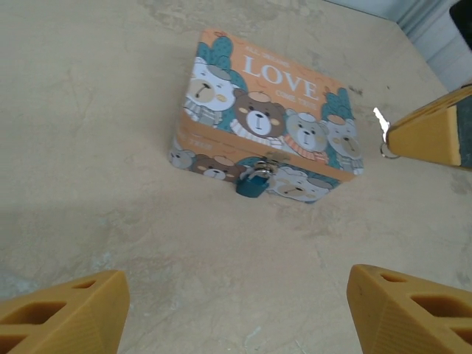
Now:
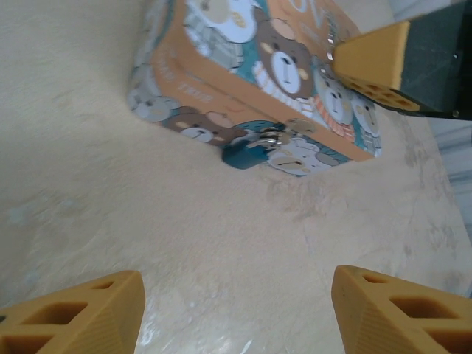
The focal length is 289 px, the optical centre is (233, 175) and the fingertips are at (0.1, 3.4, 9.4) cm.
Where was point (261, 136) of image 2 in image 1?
[256, 169]
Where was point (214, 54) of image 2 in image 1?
[202, 119]
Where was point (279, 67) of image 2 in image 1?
[253, 120]
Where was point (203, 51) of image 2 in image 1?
[195, 118]
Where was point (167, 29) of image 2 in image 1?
[179, 111]
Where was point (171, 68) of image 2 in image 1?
[183, 132]
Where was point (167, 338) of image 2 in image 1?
[189, 309]
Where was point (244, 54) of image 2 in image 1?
[223, 116]
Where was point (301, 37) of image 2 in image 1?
[276, 99]
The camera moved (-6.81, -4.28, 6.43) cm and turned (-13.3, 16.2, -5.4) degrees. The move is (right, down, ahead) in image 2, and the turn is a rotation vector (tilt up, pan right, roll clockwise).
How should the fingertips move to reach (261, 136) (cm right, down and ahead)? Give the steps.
In image 1: (256, 169)
Lens distortion: small
Without the rotation = (256, 169) rotated by (13.3, -16.2, 5.4) degrees = (176, 98)
Disparity in x = 176 - 261 = -85 px
Pixels from centre = 176 - 233 = -57 px
Depth = (focal length * move right - pixels from centre * move ahead) / disparity = (289 * (-6.81) - (-57) * 6.43) / (-85) = (-1968.09 - (-366.51)) / (-85) = -1601.58 / (-85) = 18.8 cm
Right of the camera = (x - centre x) * depth / focal length = (261 - 233) * 18.8 / 289 = 1.8 cm
Down from the camera = (y - centre y) * depth / focal length = (136 - 175) * 18.8 / 289 = -2.5 cm
From the fingertips = (right, down, depth) - fingertips = (1.8, -2.5, 18.8) - (0.1, 3.4, 9.4) = (1.7, -5.9, 9.4) cm
Between the fingers? no
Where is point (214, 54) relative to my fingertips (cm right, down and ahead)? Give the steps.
In image 1: (202, 119)
Lens distortion: small
Without the rotation = (202, 119) rotated by (13.3, -16.2, 5.4) degrees = (118, 29)
Disparity in x = 118 - 214 = -96 px
Pixels from centre = 118 - 233 = -115 px
Depth = (focal length * move right - pixels from centre * move ahead) / disparity = (289 * (-6.81) - (-115) * 6.43) / (-96) = (-1968.09 - (-739.45)) / (-96) = -1228.64 / (-96) = 12.8 cm
Right of the camera = (x - centre x) * depth / focal length = (214 - 233) * 12.8 / 289 = -0.8 cm
Down from the camera = (y - centre y) * depth / focal length = (54 - 175) * 12.8 / 289 = -5.4 cm
From the fingertips = (right, down, depth) - fingertips = (-0.8, -5.4, 12.8) - (0.1, 3.4, 9.4) = (-0.9, -8.8, 3.4) cm
Between the fingers? no
